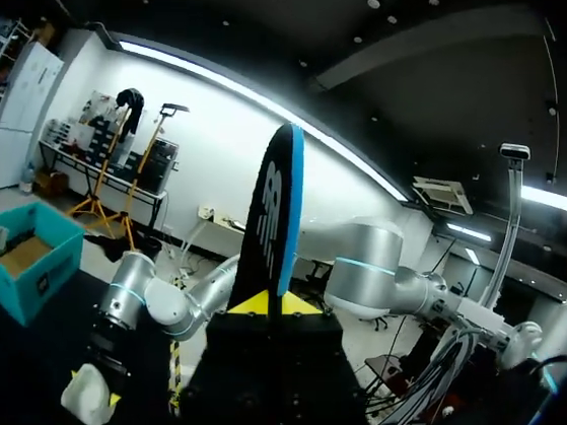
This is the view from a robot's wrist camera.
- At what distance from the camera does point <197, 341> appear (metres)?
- Approximately 1.43 metres.
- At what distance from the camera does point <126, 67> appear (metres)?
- Approximately 2.08 metres.
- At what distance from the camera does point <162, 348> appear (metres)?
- Approximately 0.45 metres.
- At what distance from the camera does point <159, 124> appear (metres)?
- Approximately 1.87 metres.
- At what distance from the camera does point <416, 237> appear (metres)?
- Approximately 4.45 metres.
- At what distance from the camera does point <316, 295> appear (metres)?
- Approximately 3.31 metres.
